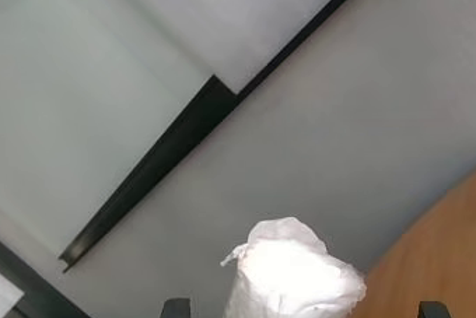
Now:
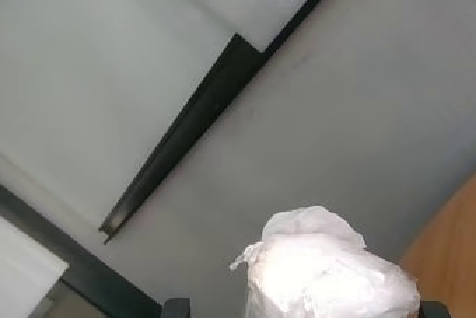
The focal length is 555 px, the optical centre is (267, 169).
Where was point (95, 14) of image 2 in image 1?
[78, 48]
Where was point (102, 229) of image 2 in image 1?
[62, 258]
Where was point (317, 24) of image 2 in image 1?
[288, 72]
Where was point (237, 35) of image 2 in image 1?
[214, 77]
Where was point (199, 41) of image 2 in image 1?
[177, 79]
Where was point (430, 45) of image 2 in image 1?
[388, 97]
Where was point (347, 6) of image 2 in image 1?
[316, 57]
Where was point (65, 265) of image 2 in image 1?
[20, 293]
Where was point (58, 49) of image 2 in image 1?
[36, 78]
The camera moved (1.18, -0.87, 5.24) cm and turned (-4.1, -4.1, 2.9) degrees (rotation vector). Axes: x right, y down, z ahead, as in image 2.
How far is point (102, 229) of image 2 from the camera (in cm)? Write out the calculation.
Match in image 1: (62, 258)
Lens distortion: small
Corrected for the turn = (62, 258) rotated by (4.1, 4.1, -2.9) degrees = (111, 225)
Disparity in x = 111 − 102 = 9 px, too small to triangulate
Depth by eye ≈ 185.7 cm
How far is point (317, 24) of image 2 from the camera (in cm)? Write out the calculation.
Match in image 1: (288, 72)
Lens distortion: small
Corrected for the turn = (288, 72) rotated by (4.1, 4.1, -2.9) degrees = (323, 28)
Disparity in x = 323 − 317 = 6 px, too small to triangulate
Depth by eye ≈ 65.8 cm
